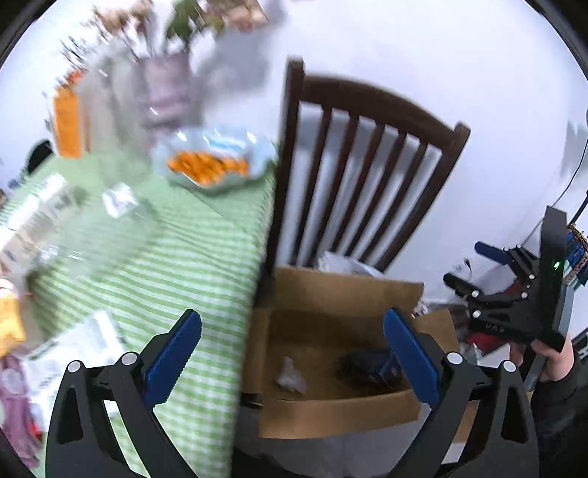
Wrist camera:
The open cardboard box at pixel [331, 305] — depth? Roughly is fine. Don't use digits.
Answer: thirty-nine centimetres
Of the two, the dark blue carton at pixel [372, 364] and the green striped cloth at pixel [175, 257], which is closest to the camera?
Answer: the green striped cloth
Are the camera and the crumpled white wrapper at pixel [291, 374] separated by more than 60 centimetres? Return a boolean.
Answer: false
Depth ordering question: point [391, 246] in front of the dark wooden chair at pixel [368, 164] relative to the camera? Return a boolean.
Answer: false
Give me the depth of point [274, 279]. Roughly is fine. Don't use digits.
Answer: thirty-nine centimetres
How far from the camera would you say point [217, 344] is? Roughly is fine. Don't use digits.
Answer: twenty centimetres
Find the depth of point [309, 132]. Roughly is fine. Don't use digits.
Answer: fifty-one centimetres
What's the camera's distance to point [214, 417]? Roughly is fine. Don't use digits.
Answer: fifteen centimetres
